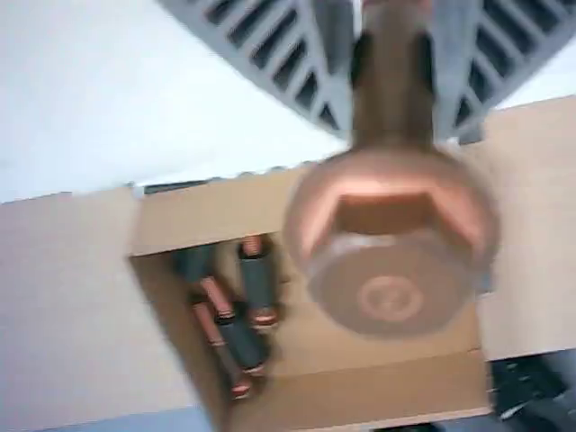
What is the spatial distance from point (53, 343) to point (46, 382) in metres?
0.032

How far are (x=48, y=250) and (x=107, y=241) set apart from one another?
0.175 feet

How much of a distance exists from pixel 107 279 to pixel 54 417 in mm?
120

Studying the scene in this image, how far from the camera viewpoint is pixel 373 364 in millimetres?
348

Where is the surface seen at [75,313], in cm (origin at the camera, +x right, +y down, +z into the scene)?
(-17.1, 8.7, 34.6)

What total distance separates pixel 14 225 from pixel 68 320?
0.323ft

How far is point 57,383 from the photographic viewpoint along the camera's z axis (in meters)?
0.339

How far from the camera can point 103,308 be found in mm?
346

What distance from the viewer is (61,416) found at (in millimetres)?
339

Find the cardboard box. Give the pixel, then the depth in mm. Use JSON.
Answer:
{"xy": [81, 297], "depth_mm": 349}

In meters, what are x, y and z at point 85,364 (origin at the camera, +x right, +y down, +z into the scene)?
(-0.159, 0.126, 0.339)

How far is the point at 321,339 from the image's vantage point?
0.351m

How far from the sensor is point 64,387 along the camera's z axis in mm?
339

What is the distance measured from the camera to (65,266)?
0.355 metres

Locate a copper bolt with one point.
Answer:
[389, 238]

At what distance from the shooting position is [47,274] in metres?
0.354
